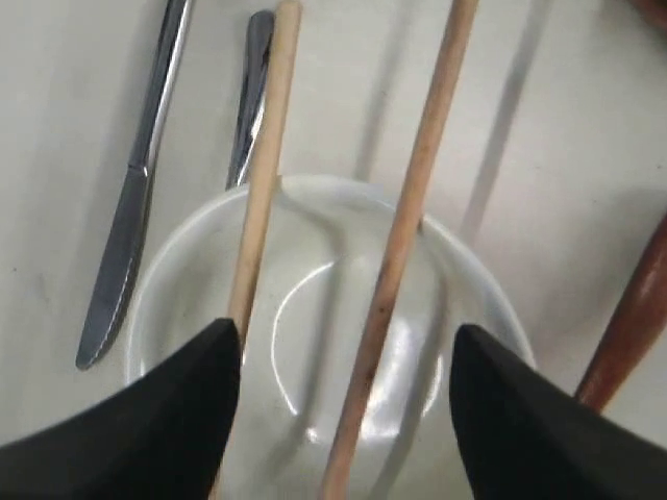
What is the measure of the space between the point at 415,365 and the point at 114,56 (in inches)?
7.70

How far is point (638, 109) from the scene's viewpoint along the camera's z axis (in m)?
0.165

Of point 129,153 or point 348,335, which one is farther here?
point 129,153

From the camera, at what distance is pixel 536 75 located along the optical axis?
0.176 meters

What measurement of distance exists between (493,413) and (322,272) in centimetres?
11.1

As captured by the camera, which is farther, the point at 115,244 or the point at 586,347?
the point at 115,244

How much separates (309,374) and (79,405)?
0.129 m

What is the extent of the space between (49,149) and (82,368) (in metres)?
0.110

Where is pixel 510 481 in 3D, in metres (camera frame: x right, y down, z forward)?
(0.029, 0.041, 0.085)

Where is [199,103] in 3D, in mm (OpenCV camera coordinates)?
(-58, -56, 227)

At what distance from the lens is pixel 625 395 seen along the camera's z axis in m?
0.167

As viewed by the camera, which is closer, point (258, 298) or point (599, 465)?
point (599, 465)

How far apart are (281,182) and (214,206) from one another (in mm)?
23

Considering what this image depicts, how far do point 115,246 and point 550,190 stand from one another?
0.187m

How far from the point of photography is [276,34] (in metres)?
0.210

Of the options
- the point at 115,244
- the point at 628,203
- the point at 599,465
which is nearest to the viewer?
the point at 599,465

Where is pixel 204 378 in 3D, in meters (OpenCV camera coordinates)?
(-0.023, 0.027, 0.093)

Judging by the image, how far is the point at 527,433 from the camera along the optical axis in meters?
0.078

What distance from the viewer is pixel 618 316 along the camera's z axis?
0.157 m

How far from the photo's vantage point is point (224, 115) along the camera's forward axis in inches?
8.74

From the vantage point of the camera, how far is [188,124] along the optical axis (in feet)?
0.751

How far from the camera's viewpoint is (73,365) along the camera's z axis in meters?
0.255

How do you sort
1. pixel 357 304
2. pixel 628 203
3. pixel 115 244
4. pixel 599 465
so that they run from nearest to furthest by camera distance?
pixel 599 465 < pixel 628 203 < pixel 357 304 < pixel 115 244
